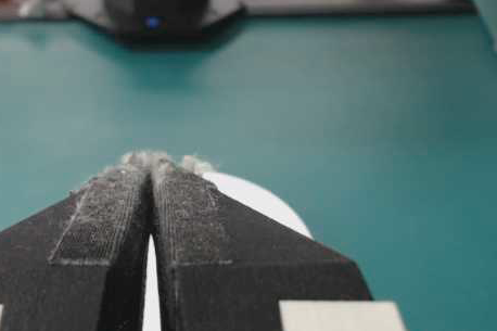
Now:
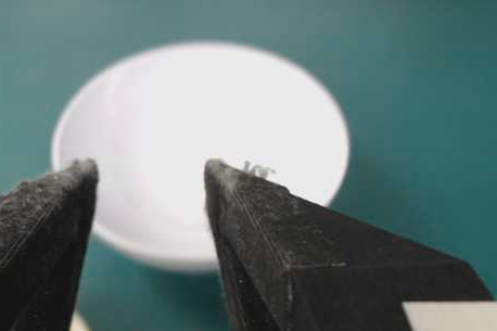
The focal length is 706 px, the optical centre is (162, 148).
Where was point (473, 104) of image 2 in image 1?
[435, 237]
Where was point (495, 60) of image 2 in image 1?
[455, 198]
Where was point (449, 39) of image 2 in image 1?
[415, 177]
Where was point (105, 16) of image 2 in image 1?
[109, 138]
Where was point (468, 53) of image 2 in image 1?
[431, 191]
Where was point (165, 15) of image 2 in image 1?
[162, 140]
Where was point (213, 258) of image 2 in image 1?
out of view
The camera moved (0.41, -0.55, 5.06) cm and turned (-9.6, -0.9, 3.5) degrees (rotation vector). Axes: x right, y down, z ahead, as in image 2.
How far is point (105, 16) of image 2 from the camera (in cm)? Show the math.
In image 1: (109, 138)
Lens distortion: small
Without the rotation = (109, 138) rotated by (9.6, 0.9, -3.5) degrees = (115, 21)
Disparity in x = 115 - 105 = 10 px
Pixels from centre = 115 - 162 = -47 px
Depth = (focal length × move right - pixels from centre × move ahead) / disparity = (706 × 0.41 - (-47) × 5.06) / 10 = (289.46 - (-237.82)) / 10 = 527.28 / 10 = 52.7 cm
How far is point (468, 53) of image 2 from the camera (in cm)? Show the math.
In image 1: (431, 191)
Lens distortion: small
Without the rotation = (431, 191) rotated by (9.6, 0.9, -3.5) degrees = (444, 55)
Disparity in x = 444 - 468 = -24 px
Pixels from centre = 444 - 162 = 282 px
Depth = (focal length × move right - pixels from centre × move ahead) / disparity = (706 × 0.41 - 282 × 5.06) / (-24) = (289.46 - 1426.92) / (-24) = -1137.46 / (-24) = 47.4 cm
